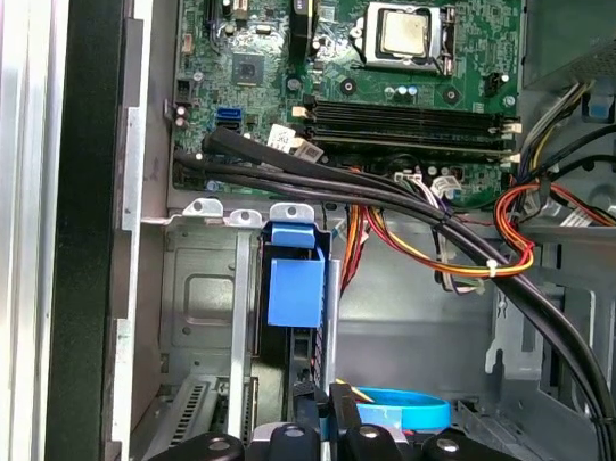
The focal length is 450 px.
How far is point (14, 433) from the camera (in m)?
0.32
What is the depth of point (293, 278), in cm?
17.4
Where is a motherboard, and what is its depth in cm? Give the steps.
Position in the image: (376, 49)
Edge pixels: (177, 66), (518, 75)
Size in the image = √((518 - 177)² + (75 - 66)²) = 341 px
Real size ≈ 24.5 cm
Depth = focal length · real size / size in the image = 450 · 24.5 / 341 = 32.3 cm
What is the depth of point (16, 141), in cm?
32.2
